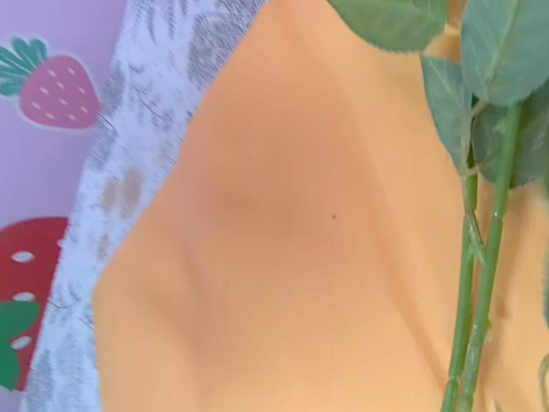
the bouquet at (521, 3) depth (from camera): 6.5 inches
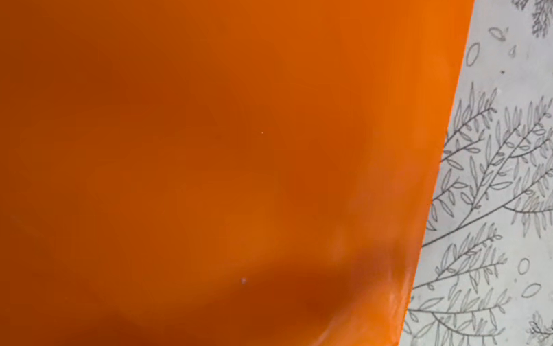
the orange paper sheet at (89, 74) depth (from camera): 3.4 inches
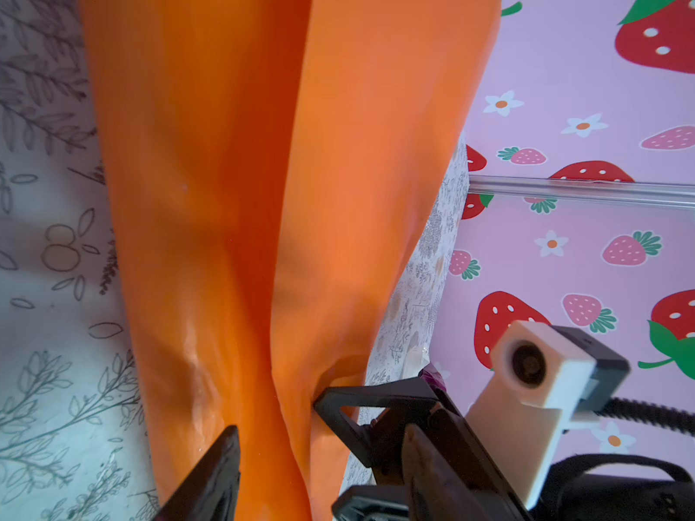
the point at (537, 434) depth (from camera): 5.5 inches
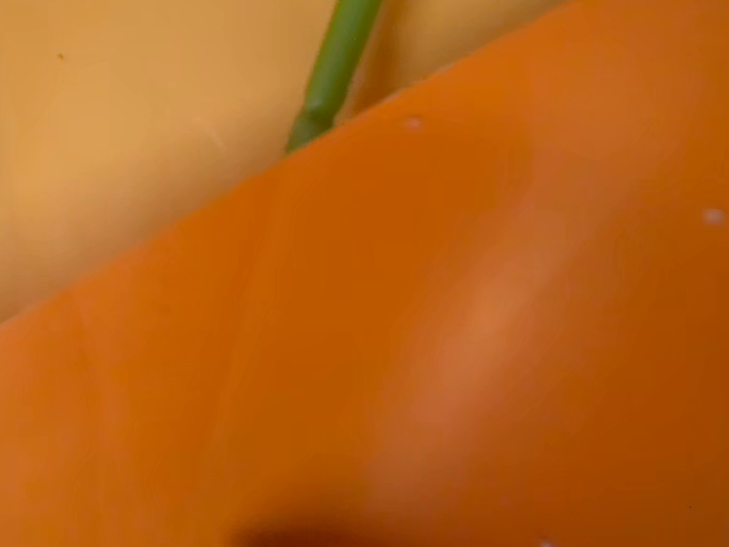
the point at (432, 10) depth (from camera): 3.0 inches
